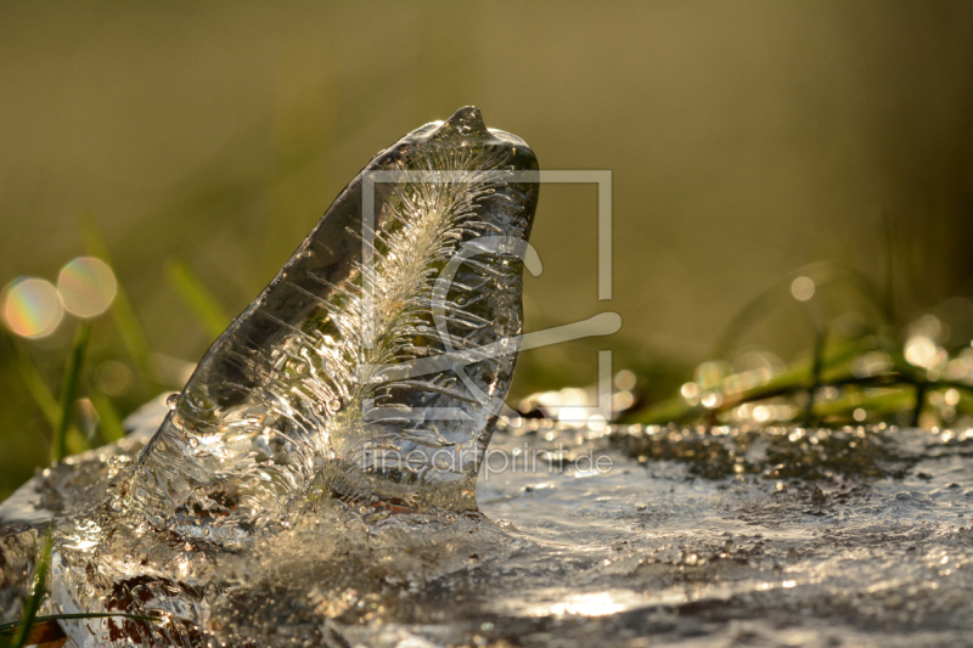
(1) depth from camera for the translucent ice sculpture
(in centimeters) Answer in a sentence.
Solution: It's about 21.6 centimeters away.
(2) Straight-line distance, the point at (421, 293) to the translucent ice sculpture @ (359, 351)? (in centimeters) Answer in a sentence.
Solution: The distance is about 1.5 centimeters.
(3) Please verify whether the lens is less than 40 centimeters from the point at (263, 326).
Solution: Yes
